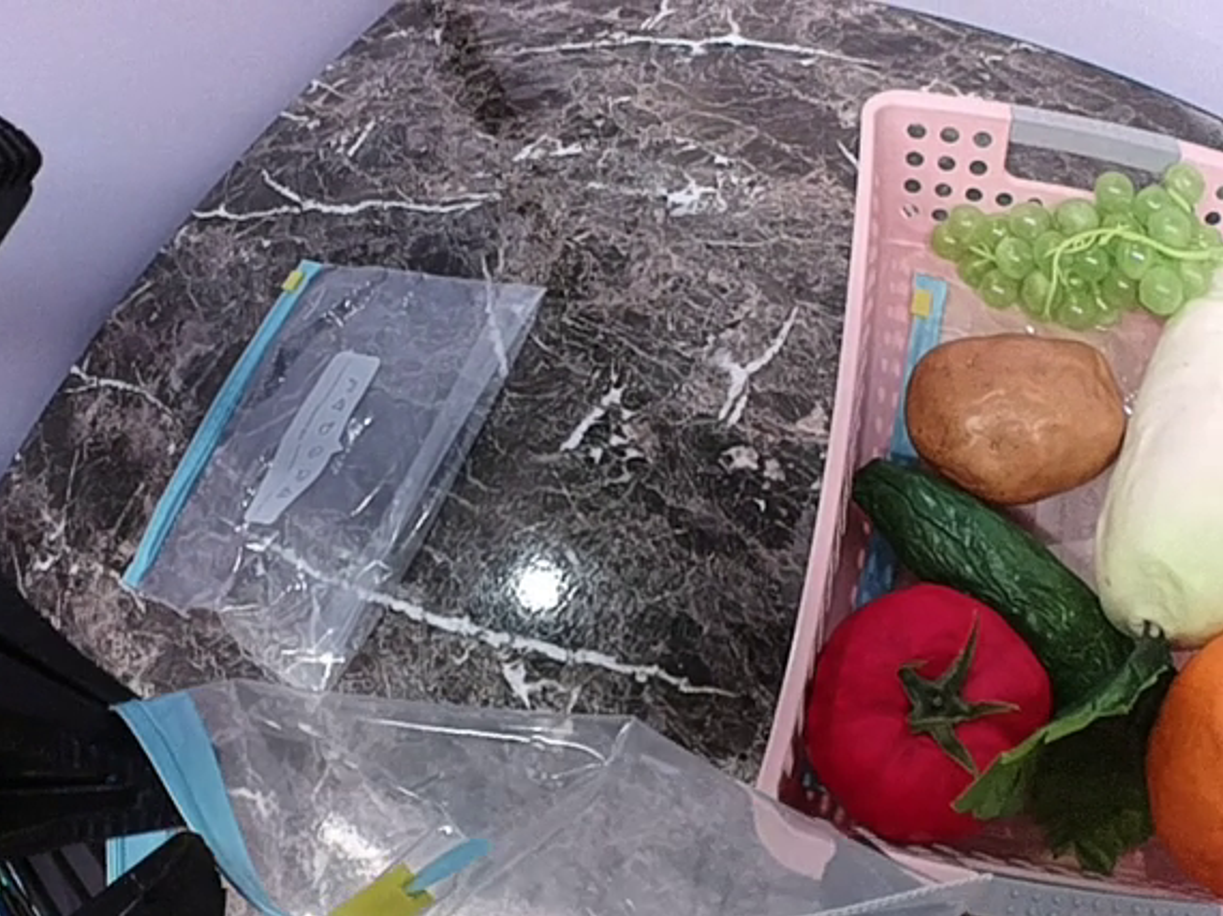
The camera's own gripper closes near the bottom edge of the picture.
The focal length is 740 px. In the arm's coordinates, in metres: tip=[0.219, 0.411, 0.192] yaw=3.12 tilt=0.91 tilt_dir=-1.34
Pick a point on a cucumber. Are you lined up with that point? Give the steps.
Cucumber: pixel (951, 539)
Spot straight below the gripper: (675, 846)
Gap right in the image ≈ 0.109 m
Gap up in the image ≈ 0.092 m
Image right, in the arm's axes = (cos(yaw), sin(yaw)) = (cos(3.12), sin(3.12)) = (-1.000, 0.022)
Image up, in the arm's axes = (-sin(yaw), cos(yaw)) = (-0.022, -1.000)
Move = gap right * image right + gap up * image up = 0.109 * (-1.000, 0.022) + 0.092 * (-0.022, -1.000) = (-0.111, -0.090) m
New position = tip + move = (0.219, 0.411) + (-0.111, -0.090) = (0.108, 0.321) m
Distance to move = sqrt((-0.111)^2 + (-0.090)^2) = 0.143 m
Lined up (within 0.02 m)? 0.143 >= 0.02, so no
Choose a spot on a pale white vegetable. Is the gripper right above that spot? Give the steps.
Pale white vegetable: pixel (1161, 528)
Spot straight below the gripper: (675, 846)
Gap right in the image ≈ 0.169 m
Gap up in the image ≈ 0.071 m
Image right, in the arm's axes = (cos(yaw), sin(yaw)) = (cos(3.12), sin(3.12)) = (-1.000, 0.022)
Image up, in the arm's axes = (-sin(yaw), cos(yaw)) = (-0.022, -1.000)
Move = gap right * image right + gap up * image up = 0.169 * (-1.000, 0.022) + 0.071 * (-0.022, -1.000) = (-0.171, -0.067) m
New position = tip + move = (0.219, 0.411) + (-0.171, -0.067) = (0.048, 0.344) m
Distance to move = sqrt((-0.171)^2 + (-0.067)^2) = 0.184 m
Lined up (within 0.02 m)? 0.184 >= 0.02, so no
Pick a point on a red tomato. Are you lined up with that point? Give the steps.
Red tomato: pixel (908, 721)
Spot straight below the gripper: (675, 846)
Gap right in the image ≈ 0.076 m
Gap up in the image ≈ 0.030 m
Image right, in the arm's axes = (cos(yaw), sin(yaw)) = (cos(3.12), sin(3.12)) = (-1.000, 0.022)
Image up, in the arm's axes = (-sin(yaw), cos(yaw)) = (-0.022, -1.000)
Move = gap right * image right + gap up * image up = 0.076 * (-1.000, 0.022) + 0.030 * (-0.022, -1.000) = (-0.077, -0.028) m
New position = tip + move = (0.219, 0.411) + (-0.077, -0.028) = (0.142, 0.383) m
Distance to move = sqrt((-0.077)^2 + (-0.028)^2) = 0.082 m
Lined up (within 0.02 m)? 0.082 >= 0.02, so no
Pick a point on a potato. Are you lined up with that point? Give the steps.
Potato: pixel (1018, 415)
Spot straight below the gripper: (675, 846)
Gap right in the image ≈ 0.139 m
Gap up in the image ≈ 0.125 m
Image right, in the arm's axes = (cos(yaw), sin(yaw)) = (cos(3.12), sin(3.12)) = (-1.000, 0.022)
Image up, in the arm's axes = (-sin(yaw), cos(yaw)) = (-0.022, -1.000)
Move = gap right * image right + gap up * image up = 0.139 * (-1.000, 0.022) + 0.125 * (-0.022, -1.000) = (-0.142, -0.122) m
New position = tip + move = (0.219, 0.411) + (-0.142, -0.122) = (0.077, 0.289) m
Distance to move = sqrt((-0.142)^2 + (-0.122)^2) = 0.187 m
Lined up (within 0.02 m)? 0.187 >= 0.02, so no
